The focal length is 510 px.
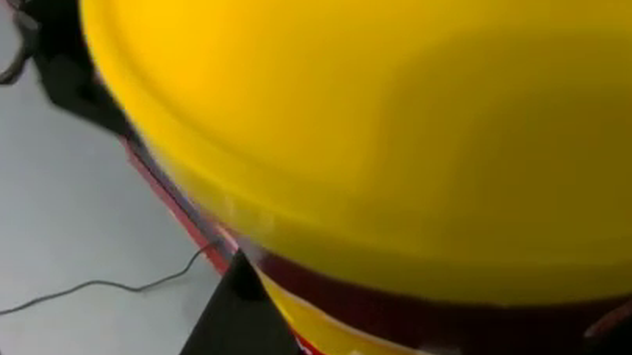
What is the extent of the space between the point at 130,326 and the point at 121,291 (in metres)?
0.097

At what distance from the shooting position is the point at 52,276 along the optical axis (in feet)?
4.704

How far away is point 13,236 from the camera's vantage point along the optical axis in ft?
4.957

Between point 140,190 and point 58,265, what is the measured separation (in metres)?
0.276

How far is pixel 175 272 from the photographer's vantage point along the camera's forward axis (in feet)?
4.476

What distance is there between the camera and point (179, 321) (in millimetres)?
1308

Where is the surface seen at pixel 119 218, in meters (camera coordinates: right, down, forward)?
(-0.528, 0.111, 1.479)

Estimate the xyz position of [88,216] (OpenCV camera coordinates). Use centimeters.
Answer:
(-61.9, 10.7, 150.1)

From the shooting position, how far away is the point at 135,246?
1428 millimetres

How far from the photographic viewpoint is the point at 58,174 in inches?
62.39

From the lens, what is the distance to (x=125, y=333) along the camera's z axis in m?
1.323

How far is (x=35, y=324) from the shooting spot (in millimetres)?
1378

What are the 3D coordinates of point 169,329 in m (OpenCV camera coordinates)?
(-0.348, 0.368, 1.306)

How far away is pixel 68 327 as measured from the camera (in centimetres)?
136.1
